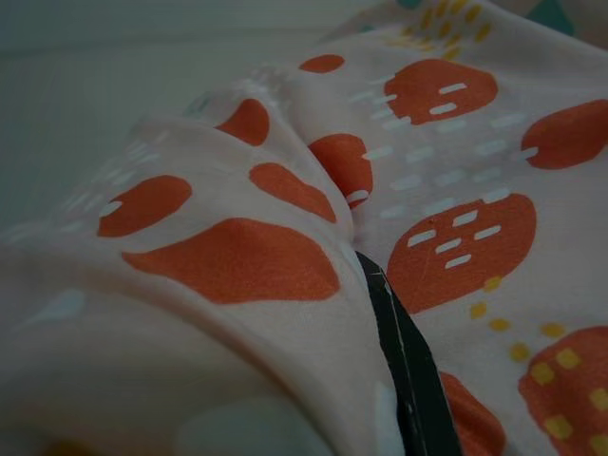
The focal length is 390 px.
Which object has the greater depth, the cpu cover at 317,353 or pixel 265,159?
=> This photo doesn't show any cpu cover.
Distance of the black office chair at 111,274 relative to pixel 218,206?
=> I can't find the black office chair in this picture.
How far away does the cover at 286,238 sit from the point where this was shot?
=> 6.8 centimeters
